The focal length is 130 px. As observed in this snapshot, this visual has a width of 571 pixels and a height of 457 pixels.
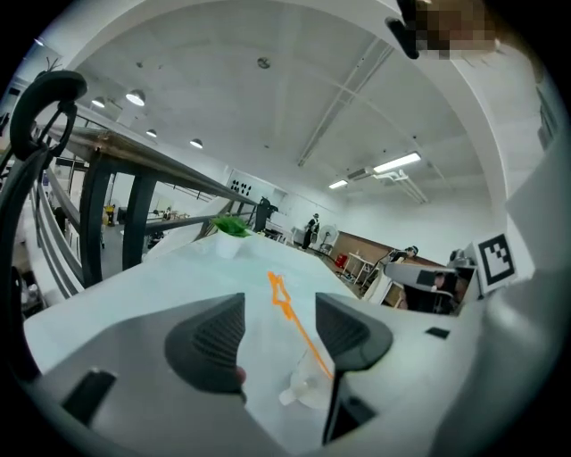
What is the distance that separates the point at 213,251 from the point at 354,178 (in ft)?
13.185

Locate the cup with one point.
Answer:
(307,389)

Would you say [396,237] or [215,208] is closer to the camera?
[396,237]

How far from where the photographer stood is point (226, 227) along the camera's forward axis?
0.457m

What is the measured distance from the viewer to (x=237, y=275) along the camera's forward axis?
1.326 ft

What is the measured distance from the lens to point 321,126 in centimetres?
280.3

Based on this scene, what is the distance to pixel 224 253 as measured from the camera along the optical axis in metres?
0.472

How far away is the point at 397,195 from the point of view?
3345 mm

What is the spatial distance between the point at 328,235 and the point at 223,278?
5800 mm

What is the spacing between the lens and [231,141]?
4849 mm

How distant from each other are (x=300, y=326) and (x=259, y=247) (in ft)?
1.845

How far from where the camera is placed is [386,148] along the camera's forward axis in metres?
2.398

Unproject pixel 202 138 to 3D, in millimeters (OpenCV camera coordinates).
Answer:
(-3431, -3752, 4535)

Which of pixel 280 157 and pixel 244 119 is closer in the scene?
pixel 244 119

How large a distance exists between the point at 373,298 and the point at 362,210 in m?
3.619

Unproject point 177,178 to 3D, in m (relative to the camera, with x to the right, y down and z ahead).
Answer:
(-0.352, -0.163, 0.356)

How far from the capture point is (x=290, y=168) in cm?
551.5

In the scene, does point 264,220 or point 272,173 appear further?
point 272,173

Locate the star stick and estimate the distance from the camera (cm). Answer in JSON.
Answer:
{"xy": [284, 302], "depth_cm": 36.4}
